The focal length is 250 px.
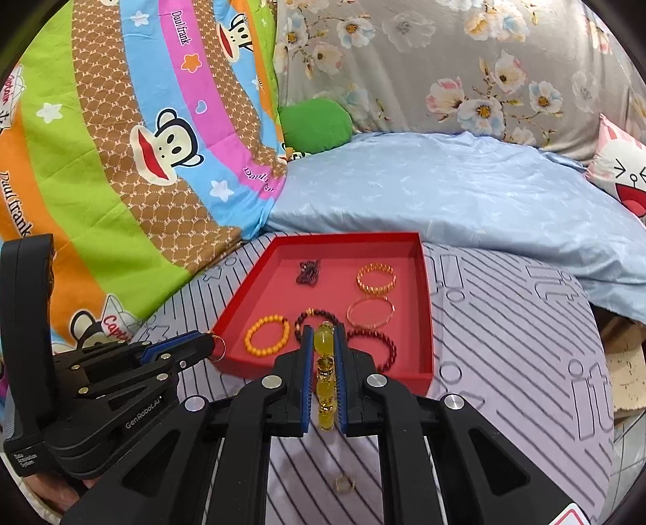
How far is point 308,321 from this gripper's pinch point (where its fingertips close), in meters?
0.191

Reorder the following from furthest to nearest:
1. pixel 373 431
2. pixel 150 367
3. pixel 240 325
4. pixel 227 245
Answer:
pixel 227 245, pixel 240 325, pixel 150 367, pixel 373 431

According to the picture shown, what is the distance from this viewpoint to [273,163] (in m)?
0.695

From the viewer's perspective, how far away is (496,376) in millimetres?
200

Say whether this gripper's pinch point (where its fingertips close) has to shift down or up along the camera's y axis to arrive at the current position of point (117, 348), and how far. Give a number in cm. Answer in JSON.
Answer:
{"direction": "down", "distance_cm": 2.0}

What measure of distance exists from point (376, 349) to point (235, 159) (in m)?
0.587

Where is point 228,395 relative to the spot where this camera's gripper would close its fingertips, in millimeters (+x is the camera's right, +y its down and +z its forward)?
(-110, 104, 118)

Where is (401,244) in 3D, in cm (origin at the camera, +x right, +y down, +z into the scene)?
(11.8, -4.2, 37.2)

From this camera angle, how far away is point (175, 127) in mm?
454

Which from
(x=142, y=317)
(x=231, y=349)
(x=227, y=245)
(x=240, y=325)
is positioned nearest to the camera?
(x=231, y=349)

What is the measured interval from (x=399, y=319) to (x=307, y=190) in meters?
0.417

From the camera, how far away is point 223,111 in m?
0.566

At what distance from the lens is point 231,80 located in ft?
1.856

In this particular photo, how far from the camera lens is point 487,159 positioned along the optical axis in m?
0.642

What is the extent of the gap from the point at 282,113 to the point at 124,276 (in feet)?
3.025

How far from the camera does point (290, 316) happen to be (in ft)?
1.089

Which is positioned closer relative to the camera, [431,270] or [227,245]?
[431,270]

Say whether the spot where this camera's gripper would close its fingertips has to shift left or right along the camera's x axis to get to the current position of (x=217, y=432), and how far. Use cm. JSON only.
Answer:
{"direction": "left", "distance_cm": 3.3}

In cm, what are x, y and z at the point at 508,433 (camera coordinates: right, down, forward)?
(17.2, 15.1, 14.7)

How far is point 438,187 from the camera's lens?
0.507 metres

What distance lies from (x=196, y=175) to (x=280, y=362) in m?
0.536

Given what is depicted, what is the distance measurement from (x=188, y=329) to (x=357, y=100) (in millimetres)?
1123

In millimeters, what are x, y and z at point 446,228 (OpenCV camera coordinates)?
(211, -75, 392)

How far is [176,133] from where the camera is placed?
0.458 metres

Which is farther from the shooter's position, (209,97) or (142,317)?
(209,97)

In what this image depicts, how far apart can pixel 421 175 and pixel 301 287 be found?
1.461ft

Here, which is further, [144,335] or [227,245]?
[227,245]
